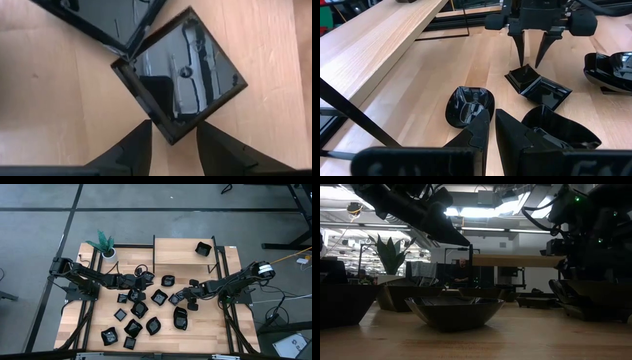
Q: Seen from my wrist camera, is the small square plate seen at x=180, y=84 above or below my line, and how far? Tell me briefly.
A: Jog 24mm up.
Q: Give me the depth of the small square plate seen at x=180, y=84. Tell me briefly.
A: About 117mm from the camera.
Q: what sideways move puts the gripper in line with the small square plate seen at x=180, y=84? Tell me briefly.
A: Close to 5mm to the right.
